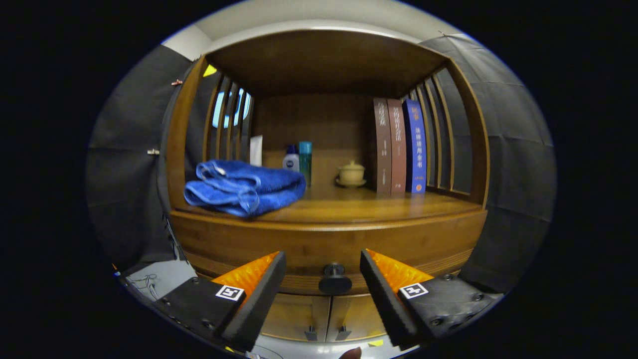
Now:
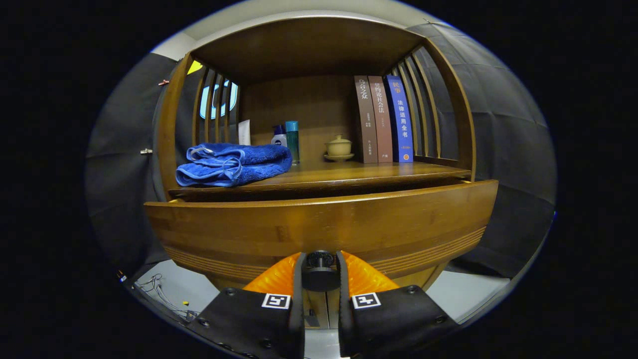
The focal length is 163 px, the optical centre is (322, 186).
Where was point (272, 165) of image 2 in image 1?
[287, 193]
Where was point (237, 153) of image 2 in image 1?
[252, 180]
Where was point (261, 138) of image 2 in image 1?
[273, 156]
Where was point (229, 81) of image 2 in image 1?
[243, 90]
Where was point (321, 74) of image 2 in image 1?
[338, 92]
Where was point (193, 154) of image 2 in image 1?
[204, 172]
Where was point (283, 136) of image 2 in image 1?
[295, 157]
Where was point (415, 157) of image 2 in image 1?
[428, 188]
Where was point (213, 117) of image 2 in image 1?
[226, 127]
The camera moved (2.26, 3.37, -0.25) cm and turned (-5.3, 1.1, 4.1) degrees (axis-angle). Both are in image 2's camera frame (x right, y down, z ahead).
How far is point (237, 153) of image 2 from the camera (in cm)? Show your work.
In image 1: (252, 180)
Lens distortion: too large to triangulate
Depth ≈ 22.0 cm
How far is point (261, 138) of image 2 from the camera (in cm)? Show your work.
In image 1: (273, 156)
Lens distortion: too large to triangulate
Depth ≈ 51.7 cm
